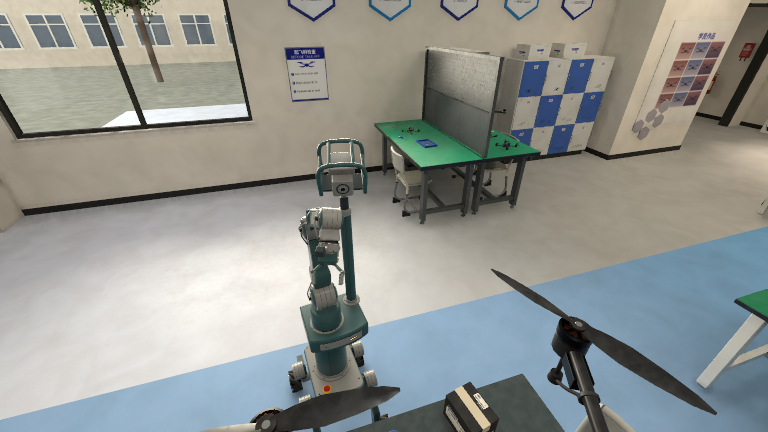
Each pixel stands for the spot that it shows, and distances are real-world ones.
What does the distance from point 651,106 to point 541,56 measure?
7.306 ft

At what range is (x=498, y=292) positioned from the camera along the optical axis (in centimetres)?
290.9

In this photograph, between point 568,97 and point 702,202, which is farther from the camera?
point 568,97

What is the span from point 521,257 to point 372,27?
3.433m

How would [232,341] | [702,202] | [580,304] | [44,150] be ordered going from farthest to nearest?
[702,202]
[44,150]
[580,304]
[232,341]

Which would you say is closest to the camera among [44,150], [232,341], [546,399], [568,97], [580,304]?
[546,399]

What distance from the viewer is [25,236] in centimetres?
371.6

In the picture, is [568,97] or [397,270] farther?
[568,97]

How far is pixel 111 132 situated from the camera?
12.985ft

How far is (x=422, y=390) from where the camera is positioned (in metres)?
2.139

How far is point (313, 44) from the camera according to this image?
413.4 cm

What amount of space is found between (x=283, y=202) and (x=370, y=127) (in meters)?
1.725

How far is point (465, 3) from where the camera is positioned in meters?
4.415

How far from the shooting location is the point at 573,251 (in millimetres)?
3421

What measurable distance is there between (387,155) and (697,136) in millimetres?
6767

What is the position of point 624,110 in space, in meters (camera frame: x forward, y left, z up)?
(5.237, -3.913, 1.716)

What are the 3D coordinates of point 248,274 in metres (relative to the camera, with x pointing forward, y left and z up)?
(3.135, 1.320, -0.570)

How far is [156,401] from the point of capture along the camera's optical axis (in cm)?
208.6

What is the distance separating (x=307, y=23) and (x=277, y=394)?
4.044 meters

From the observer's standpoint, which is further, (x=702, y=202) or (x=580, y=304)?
(x=702, y=202)

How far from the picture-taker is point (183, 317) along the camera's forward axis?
268.1 cm

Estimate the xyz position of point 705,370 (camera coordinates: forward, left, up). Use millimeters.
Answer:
(2100, -2098, -1008)

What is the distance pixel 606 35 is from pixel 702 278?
4290 mm
